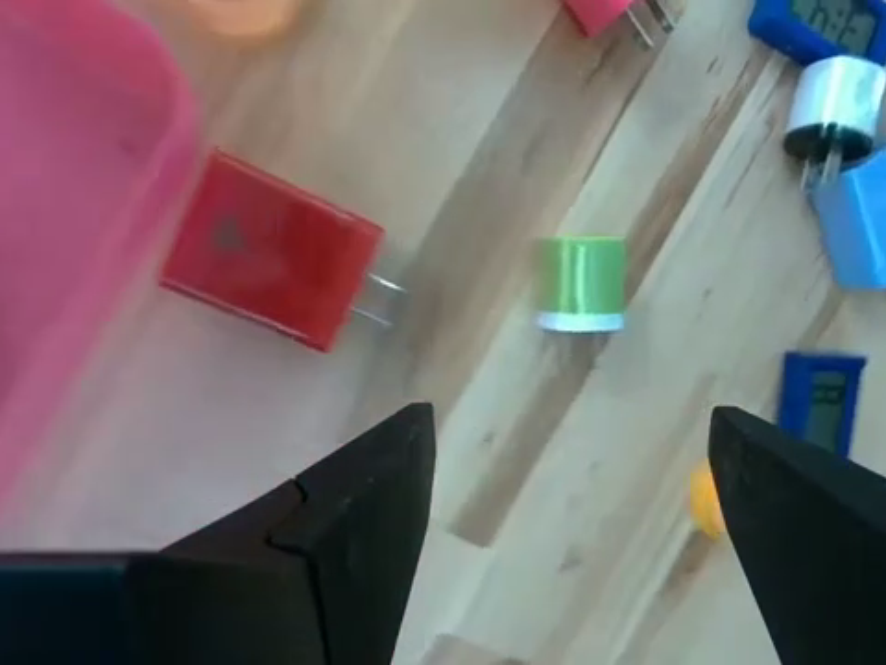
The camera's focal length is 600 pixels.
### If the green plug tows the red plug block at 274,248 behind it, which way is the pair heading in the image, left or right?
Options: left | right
right

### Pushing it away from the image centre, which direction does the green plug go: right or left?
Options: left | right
right

